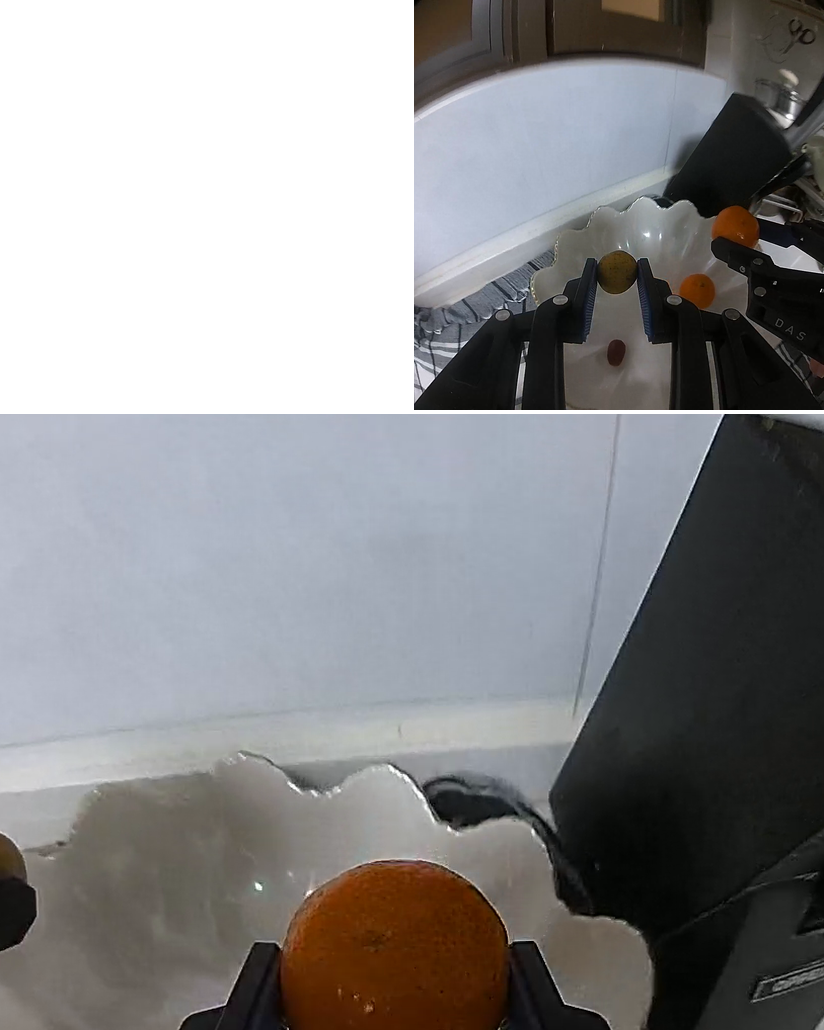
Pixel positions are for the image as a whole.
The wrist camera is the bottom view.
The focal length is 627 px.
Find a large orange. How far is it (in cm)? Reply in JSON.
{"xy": [394, 970], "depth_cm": 10.2}
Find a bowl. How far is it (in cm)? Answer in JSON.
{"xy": [161, 902], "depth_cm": 25.8}
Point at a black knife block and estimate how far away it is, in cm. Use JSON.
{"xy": [771, 741], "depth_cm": 13.6}
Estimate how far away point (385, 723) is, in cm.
31.8
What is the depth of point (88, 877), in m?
0.246
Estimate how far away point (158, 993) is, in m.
0.246
